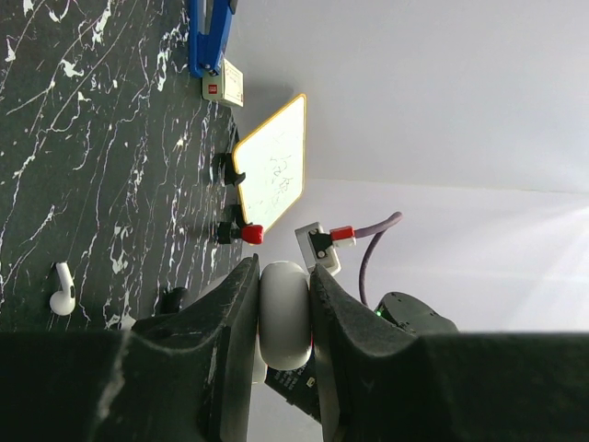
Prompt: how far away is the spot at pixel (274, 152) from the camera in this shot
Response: Approximately 71.6 centimeters

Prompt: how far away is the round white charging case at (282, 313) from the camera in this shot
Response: Approximately 12.3 centimeters

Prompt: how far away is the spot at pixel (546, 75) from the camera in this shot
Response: Approximately 62.2 centimeters

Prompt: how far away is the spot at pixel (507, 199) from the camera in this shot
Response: Approximately 93.9 centimeters

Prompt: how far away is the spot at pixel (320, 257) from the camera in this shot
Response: Approximately 29.6 centimeters

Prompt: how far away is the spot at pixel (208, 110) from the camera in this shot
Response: Approximately 54.8 centimeters

